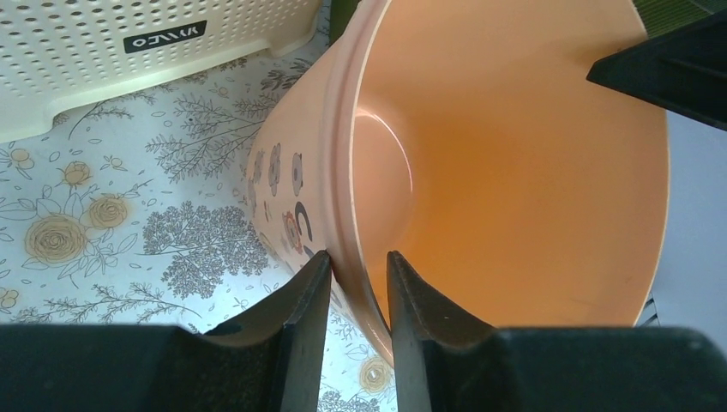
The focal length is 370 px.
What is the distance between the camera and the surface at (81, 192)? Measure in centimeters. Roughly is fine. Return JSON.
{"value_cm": 30}
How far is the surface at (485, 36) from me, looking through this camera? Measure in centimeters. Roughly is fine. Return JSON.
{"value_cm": 24}
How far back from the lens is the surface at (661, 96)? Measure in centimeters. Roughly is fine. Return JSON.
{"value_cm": 22}
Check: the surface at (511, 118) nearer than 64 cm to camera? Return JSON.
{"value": true}
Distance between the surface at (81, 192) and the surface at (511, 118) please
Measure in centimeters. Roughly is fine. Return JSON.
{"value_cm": 35}
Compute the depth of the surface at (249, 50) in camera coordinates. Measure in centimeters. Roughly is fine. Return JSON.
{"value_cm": 35}
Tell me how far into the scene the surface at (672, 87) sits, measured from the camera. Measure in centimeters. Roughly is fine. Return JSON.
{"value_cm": 21}
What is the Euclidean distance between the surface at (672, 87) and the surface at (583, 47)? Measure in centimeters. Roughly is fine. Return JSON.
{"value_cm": 6}
